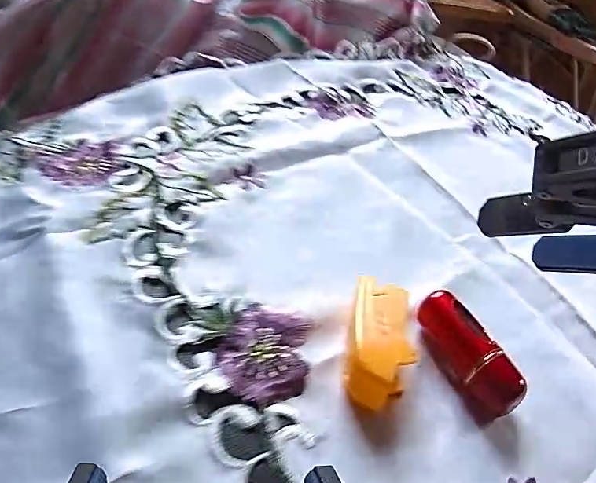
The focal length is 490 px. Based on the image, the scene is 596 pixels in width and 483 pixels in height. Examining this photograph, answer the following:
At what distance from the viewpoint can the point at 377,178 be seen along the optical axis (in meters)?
0.36

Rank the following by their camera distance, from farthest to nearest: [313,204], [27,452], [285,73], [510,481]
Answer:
[285,73], [313,204], [510,481], [27,452]

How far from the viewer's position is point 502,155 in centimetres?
43.1

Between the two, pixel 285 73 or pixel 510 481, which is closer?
pixel 510 481

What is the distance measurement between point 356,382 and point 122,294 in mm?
131

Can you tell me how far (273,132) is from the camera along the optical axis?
0.39 metres

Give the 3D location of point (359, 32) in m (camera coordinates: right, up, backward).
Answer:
(0.085, 0.261, -0.560)

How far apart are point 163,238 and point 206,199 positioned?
0.05 m

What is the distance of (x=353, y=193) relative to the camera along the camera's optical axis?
34.3cm

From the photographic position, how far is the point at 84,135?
366mm

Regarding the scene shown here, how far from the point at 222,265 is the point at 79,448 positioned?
0.431 ft

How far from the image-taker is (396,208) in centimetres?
33.7

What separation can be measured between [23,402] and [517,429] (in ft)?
0.79

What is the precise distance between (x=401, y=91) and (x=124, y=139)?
29.5cm

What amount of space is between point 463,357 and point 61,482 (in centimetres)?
19.4

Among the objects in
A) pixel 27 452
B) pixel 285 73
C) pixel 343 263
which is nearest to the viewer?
pixel 27 452

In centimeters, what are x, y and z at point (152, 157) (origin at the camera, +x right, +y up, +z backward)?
(-10.6, 6.6, -34.9)

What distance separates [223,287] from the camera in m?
0.26

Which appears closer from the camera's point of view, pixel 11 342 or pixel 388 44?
pixel 11 342

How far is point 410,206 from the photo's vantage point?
1.119ft

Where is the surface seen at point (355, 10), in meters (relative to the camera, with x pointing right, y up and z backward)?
(0.082, 0.292, -0.558)

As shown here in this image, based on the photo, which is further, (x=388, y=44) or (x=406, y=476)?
(x=388, y=44)

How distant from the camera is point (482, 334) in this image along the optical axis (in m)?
0.23
